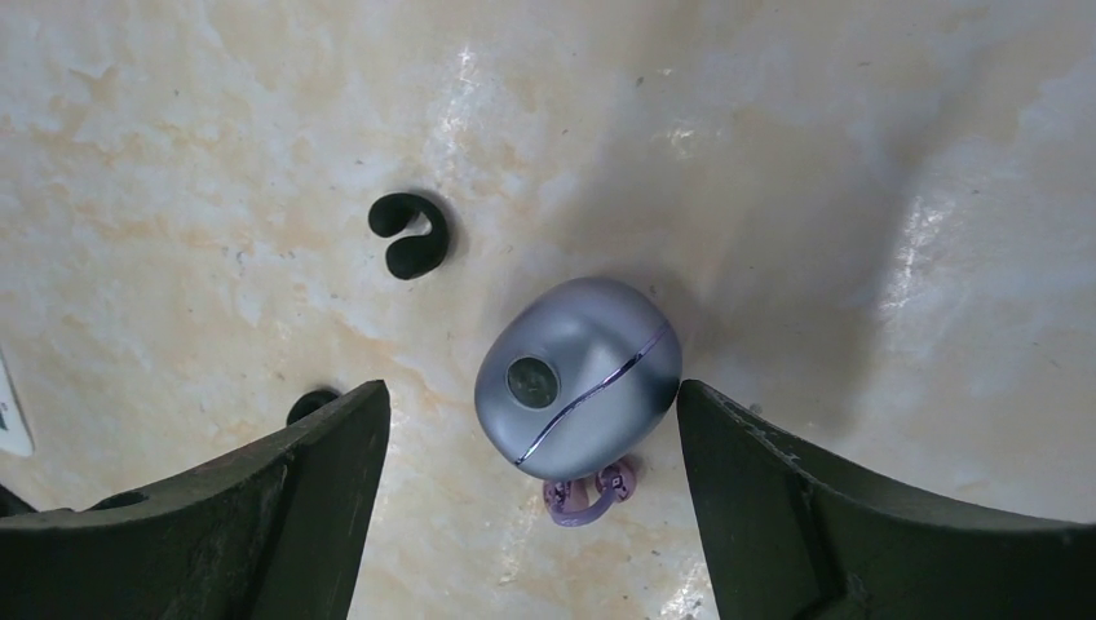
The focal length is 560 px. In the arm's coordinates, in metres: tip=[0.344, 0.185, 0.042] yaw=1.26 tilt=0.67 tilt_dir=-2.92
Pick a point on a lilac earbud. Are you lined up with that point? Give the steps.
Lilac earbud: pixel (569, 506)
Spot straight below the gripper: (533, 390)
Error right in the picture ≈ 0.006 m
Error up in the picture ≈ -0.044 m
Picture right, in the arm's axes = (cos(yaw), sin(yaw)) = (cos(1.26), sin(1.26)) = (0.306, 0.952)
Picture up, in the arm's axes = (-sin(yaw), cos(yaw)) = (-0.952, 0.306)
Move = error right * picture right + error up * picture up = 0.006 * (0.306, 0.952) + (-0.044) * (-0.952, 0.306) = (0.044, -0.008) m
Goal = tip + move = (0.344, 0.185) + (0.044, -0.008) = (0.388, 0.177) m
Length of the move = sqrt(0.044^2 + (-0.008)^2) = 0.045 m
Lined up (within 0.02 m)? 0.045 >= 0.02, so no
